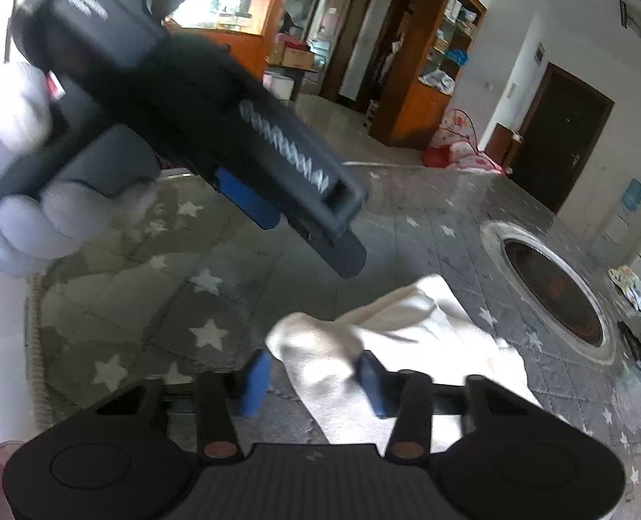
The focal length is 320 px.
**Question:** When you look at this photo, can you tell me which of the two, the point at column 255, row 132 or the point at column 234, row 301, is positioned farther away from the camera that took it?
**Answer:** The point at column 234, row 301

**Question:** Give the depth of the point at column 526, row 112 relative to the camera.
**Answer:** Approximately 130.3 in

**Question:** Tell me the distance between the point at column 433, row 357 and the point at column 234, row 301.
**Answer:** Approximately 5.2 in

